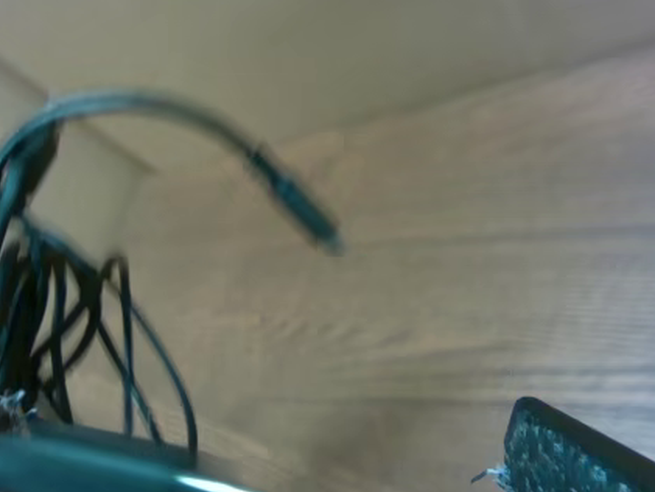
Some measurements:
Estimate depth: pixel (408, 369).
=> 16.6 inches
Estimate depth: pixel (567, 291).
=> 14.8 inches
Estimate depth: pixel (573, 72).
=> 18.2 inches
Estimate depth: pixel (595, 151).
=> 16.3 inches
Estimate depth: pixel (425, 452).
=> 15.0 inches
